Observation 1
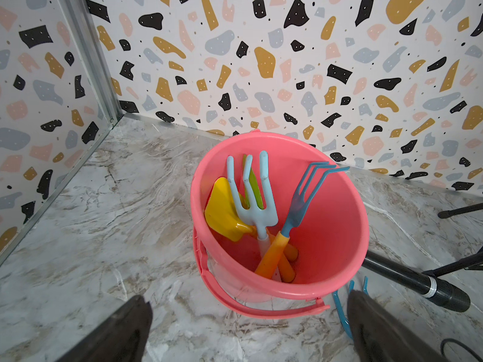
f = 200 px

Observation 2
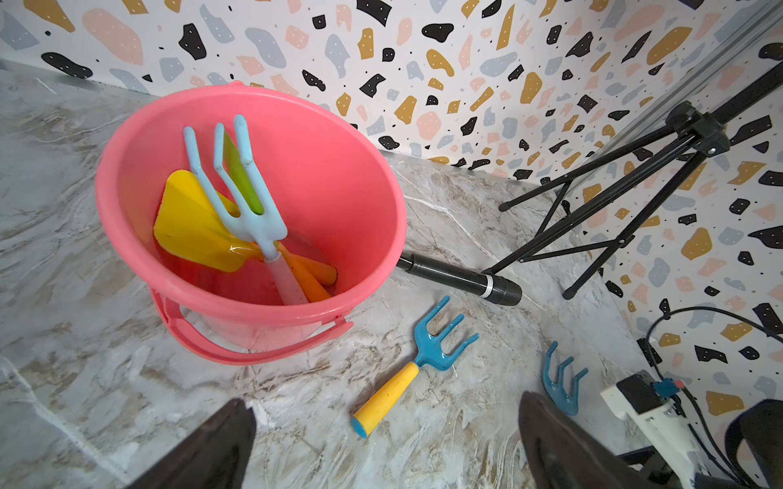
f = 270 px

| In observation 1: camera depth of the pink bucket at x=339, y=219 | 0.273 m. |
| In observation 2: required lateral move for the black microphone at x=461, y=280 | Right. |
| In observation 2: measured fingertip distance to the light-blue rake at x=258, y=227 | 0.207 m. |
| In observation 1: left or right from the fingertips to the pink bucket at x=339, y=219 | Right. |
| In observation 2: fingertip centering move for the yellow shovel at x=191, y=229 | 0.166 m left / 0.001 m up. |
